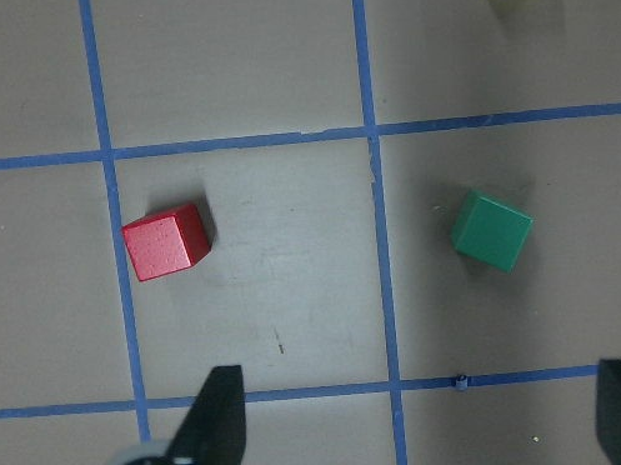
Q1. how far in front of the tool tip is the red block seen at [165, 243], along the approach
Options: 31 cm | 64 cm
A1. 31 cm

Q2. How far does the arm still need to advance before the fingertips are even with the green block seen at [490, 230]?
Options: 15 cm | 31 cm | 7 cm
A2. 31 cm

Q3. Compared with the jaws, is the red block seen at [165, 243] on the left or the right?
Options: left | right
A3. left

